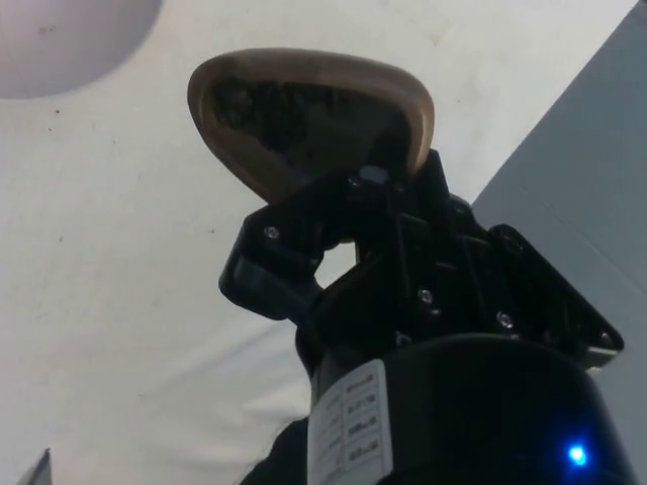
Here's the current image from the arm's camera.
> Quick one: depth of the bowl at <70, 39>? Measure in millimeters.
The bowl at <70, 39> sits about 307 mm away.
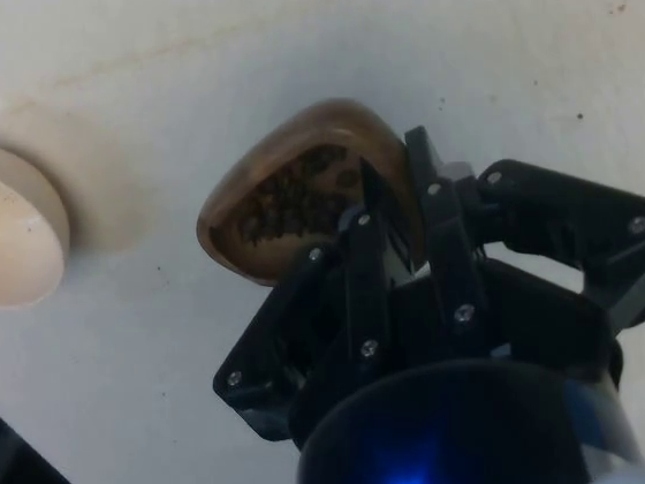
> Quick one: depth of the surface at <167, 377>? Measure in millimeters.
The surface at <167, 377> sits about 590 mm away.
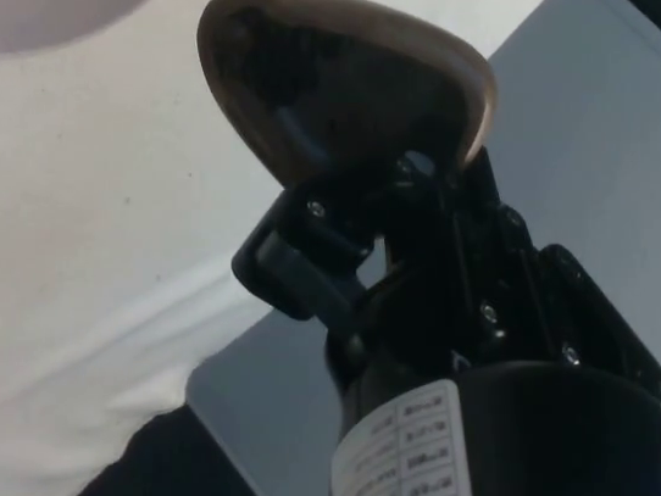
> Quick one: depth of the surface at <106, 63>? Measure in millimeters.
The surface at <106, 63> sits about 377 mm away.
